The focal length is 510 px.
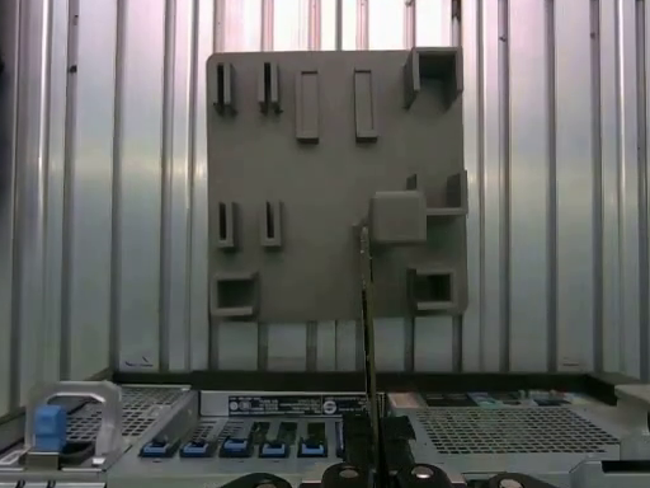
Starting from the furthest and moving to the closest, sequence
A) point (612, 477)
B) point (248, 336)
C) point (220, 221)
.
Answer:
point (248, 336) → point (220, 221) → point (612, 477)

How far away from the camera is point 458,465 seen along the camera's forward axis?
24.6cm

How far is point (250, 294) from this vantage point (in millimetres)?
379

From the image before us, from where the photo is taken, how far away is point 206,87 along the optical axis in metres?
0.416

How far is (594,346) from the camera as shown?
1.336 ft

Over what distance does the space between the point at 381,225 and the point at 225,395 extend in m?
0.206

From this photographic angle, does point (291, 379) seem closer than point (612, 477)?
No

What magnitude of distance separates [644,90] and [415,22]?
204 millimetres

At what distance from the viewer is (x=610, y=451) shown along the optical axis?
26.4 centimetres

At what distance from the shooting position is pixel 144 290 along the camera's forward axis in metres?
0.410

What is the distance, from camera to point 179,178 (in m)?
0.414

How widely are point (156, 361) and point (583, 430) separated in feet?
1.025

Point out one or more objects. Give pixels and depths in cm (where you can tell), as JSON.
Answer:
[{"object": "fixture plate", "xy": [319, 163], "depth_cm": 40.7}, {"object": "stick", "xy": [368, 314]}, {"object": "blue latch", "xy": [51, 423], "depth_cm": 24.6}]

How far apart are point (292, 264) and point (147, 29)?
22.8cm

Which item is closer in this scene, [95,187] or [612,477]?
[612,477]

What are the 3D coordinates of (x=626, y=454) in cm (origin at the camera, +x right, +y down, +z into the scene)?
(15.7, 11.0, 25.4)

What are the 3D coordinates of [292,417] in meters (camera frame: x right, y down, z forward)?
(-0.023, 0.126, 0.366)

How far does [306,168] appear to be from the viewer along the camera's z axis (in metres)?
0.406
